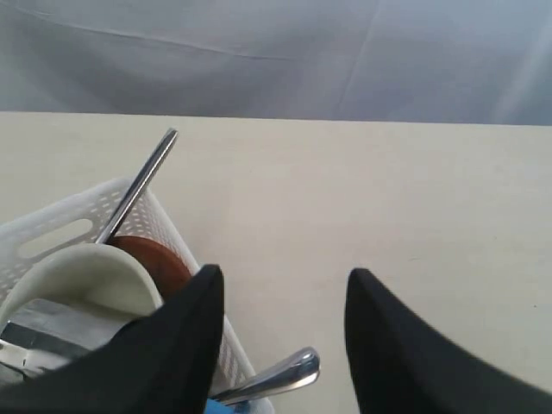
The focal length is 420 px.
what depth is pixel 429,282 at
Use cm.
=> 39
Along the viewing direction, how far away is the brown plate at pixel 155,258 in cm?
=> 31
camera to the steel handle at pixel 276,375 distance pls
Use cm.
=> 22
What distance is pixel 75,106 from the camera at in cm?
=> 82
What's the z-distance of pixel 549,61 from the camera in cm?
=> 73
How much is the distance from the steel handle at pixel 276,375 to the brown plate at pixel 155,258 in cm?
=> 13
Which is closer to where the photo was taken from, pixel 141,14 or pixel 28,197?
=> pixel 28,197
